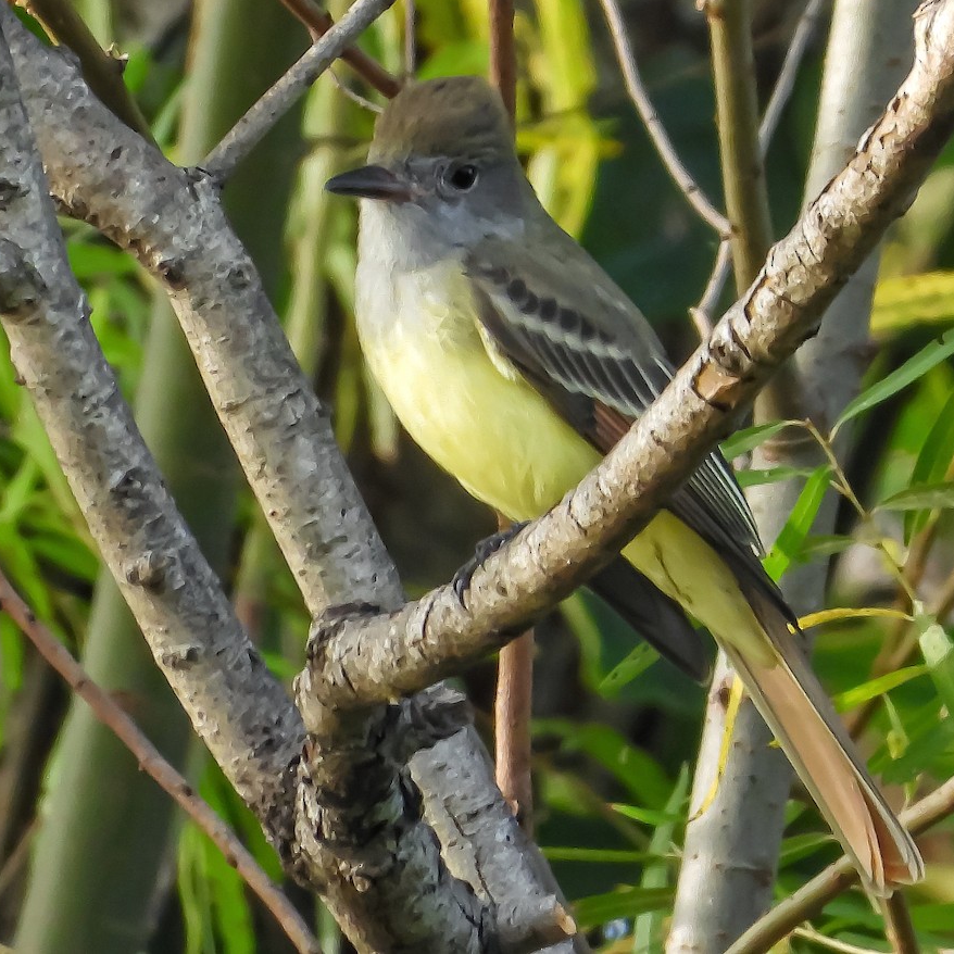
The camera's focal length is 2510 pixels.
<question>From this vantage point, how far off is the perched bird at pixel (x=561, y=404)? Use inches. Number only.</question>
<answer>19.5</answer>
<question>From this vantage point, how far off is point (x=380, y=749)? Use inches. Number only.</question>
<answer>14.5</answer>
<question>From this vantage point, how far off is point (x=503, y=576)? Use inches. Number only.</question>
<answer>13.9</answer>
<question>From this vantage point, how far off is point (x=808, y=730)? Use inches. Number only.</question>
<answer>18.6</answer>
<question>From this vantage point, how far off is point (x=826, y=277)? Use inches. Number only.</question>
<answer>12.7</answer>
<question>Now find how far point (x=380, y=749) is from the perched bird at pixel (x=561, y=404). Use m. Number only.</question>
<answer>0.141</answer>
